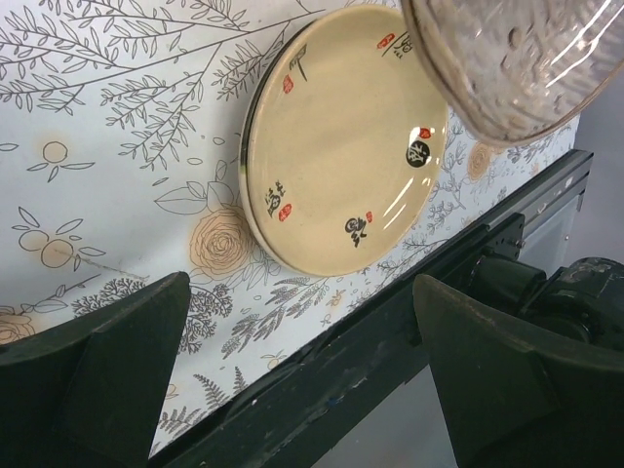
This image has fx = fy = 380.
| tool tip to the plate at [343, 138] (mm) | 108 |
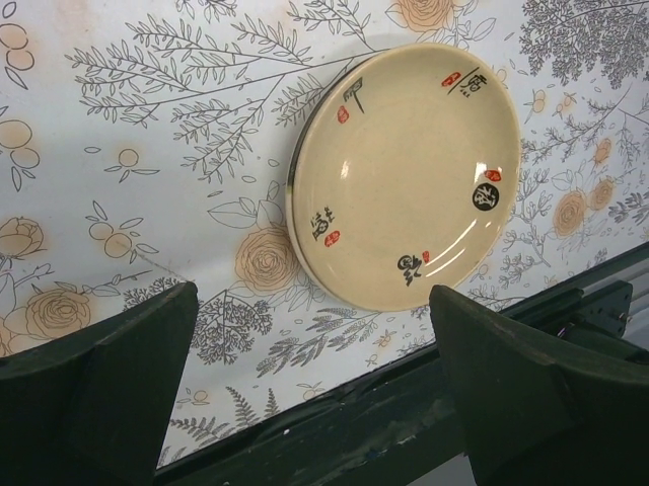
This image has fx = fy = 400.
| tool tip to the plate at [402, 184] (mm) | 120 |
